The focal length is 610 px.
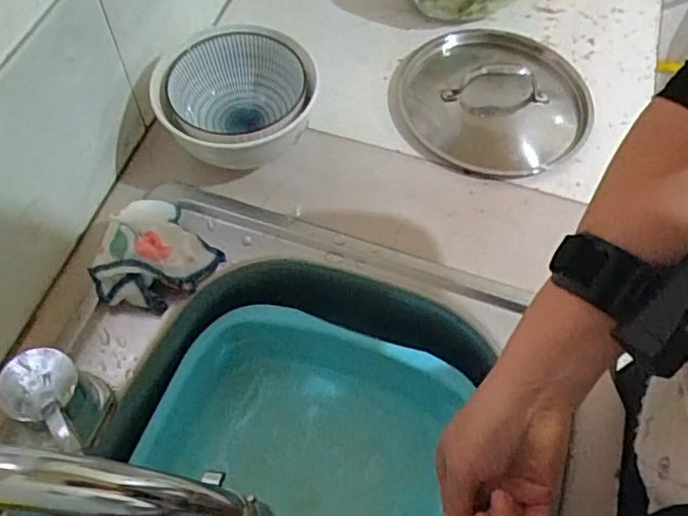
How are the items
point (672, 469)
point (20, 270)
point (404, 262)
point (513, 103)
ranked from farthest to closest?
point (513, 103) > point (404, 262) > point (20, 270) > point (672, 469)

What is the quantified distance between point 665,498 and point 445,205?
0.328m

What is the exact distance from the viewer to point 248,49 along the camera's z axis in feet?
1.979

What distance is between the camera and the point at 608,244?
0.353 m

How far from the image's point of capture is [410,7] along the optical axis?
70.8 centimetres

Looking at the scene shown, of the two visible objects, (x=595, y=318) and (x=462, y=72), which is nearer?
(x=595, y=318)

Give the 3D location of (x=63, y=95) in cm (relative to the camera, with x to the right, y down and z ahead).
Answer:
(-22.0, -12.8, 48.2)

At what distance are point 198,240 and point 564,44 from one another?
1.596 feet

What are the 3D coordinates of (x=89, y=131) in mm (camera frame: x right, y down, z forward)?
(-219, -109, 530)

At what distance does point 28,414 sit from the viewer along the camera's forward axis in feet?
1.291

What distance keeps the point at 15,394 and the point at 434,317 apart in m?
0.340

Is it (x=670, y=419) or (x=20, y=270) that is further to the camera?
(x=20, y=270)

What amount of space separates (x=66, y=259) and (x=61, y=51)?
184 mm

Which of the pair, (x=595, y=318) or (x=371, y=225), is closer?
(x=595, y=318)

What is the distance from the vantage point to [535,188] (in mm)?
620

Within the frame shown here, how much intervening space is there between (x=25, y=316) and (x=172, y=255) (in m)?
0.131

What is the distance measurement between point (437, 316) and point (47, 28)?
387 mm

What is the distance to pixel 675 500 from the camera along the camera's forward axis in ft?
1.104

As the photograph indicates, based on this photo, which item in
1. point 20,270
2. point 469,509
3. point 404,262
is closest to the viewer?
point 469,509

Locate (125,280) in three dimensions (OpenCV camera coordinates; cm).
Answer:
(-18.1, 1.8, 50.9)

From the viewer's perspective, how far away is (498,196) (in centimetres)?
61.3

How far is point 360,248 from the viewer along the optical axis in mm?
570

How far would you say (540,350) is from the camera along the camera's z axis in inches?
14.06
